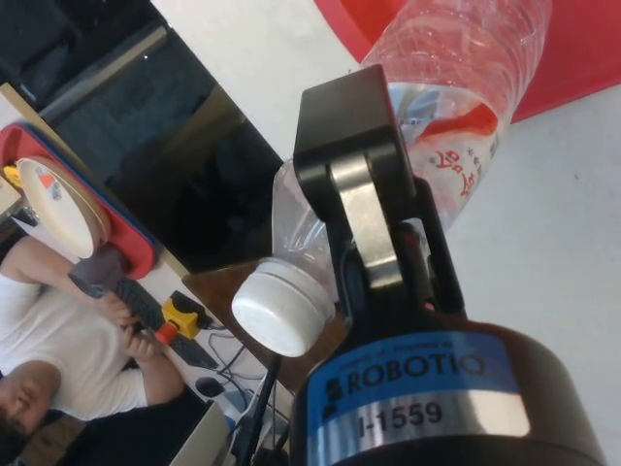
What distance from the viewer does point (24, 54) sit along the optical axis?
1.438 meters

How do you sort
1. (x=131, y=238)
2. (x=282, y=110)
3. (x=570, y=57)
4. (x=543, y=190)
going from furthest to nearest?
(x=131, y=238) > (x=282, y=110) > (x=543, y=190) > (x=570, y=57)

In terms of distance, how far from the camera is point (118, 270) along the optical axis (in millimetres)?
1265

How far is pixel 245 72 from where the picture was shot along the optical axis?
0.589 meters

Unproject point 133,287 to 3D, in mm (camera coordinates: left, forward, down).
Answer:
(432, 1427, 106)

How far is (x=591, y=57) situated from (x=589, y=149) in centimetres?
7.9

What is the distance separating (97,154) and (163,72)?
86.7 cm

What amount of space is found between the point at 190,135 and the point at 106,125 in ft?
3.416

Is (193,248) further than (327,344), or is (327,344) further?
(193,248)

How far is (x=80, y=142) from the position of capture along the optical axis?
2.757m

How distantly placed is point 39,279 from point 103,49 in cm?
62.2

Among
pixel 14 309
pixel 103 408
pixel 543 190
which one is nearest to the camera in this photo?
pixel 543 190

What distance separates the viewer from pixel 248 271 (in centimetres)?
98.5

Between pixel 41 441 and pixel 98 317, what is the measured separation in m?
1.574

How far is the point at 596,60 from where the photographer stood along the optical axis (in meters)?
0.388

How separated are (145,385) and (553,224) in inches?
59.66

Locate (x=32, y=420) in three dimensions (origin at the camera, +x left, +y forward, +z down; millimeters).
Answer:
(784, 1666, 495)

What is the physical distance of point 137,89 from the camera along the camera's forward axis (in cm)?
220.5

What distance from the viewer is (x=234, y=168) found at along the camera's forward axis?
6.650 feet

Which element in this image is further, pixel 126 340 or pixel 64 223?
pixel 126 340

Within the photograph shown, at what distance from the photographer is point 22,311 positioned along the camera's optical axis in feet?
5.485

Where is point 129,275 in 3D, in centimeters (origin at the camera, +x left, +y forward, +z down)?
(40.5, 131.2, 6.9)

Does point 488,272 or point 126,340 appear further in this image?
point 126,340
